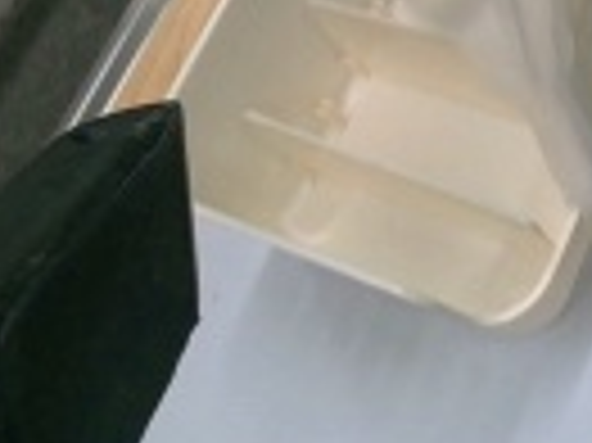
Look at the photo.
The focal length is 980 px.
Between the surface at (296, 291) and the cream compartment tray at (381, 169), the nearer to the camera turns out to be the cream compartment tray at (381, 169).
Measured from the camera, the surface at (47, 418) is 7.6 cm away.
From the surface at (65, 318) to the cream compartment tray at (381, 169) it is 27.3 cm.
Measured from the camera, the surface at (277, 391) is 40.4 cm away.
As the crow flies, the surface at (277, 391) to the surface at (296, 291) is 4.0 cm.
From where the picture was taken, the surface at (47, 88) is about 141.7 cm away.
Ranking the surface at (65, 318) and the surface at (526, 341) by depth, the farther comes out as the surface at (526, 341).
